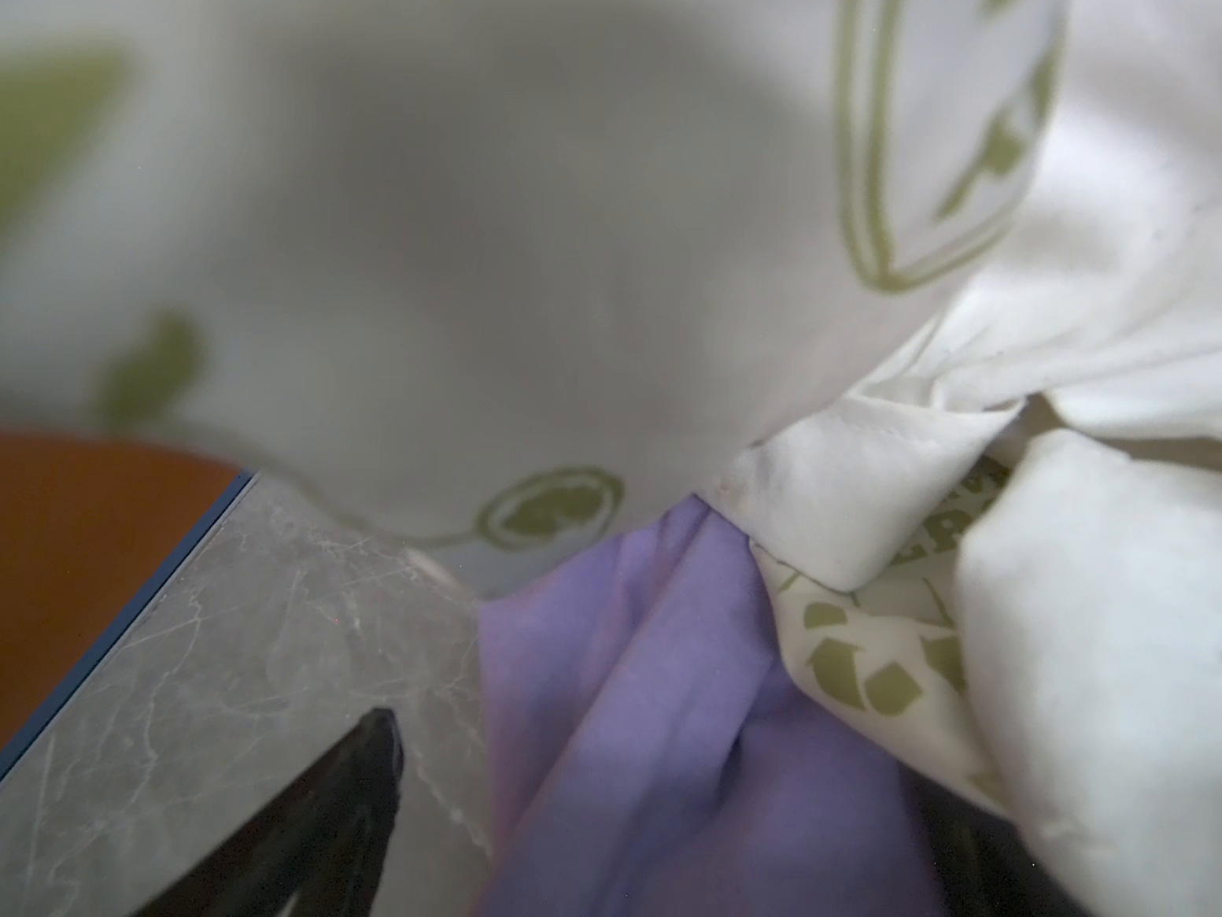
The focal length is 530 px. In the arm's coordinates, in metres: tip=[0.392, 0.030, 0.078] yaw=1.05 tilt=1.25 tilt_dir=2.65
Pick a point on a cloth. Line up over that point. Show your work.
Cloth: at (688, 793)
Spot straight below the gripper: (669, 776)
Offset right in the image: about 0.003 m
Offset up in the image: about -0.002 m
Image right, in the arm's axes = (cos(yaw), sin(yaw)) = (cos(1.05), sin(1.05)) = (0.498, 0.867)
Image up, in the arm's axes = (-sin(yaw), cos(yaw)) = (-0.867, 0.498)
Move = offset right * image right + offset up * image up = 0.003 * (0.498, 0.867) + (-0.002) * (-0.867, 0.498) = (0.003, 0.002) m
Target = tip + move = (0.392, 0.030) + (0.003, 0.002) = (0.395, 0.032) m
Distance to move = sqrt(0.003^2 + 0.002^2) = 0.004 m
Lined up before the move (within 0.02 m)? 0.004 < 0.02, so yes
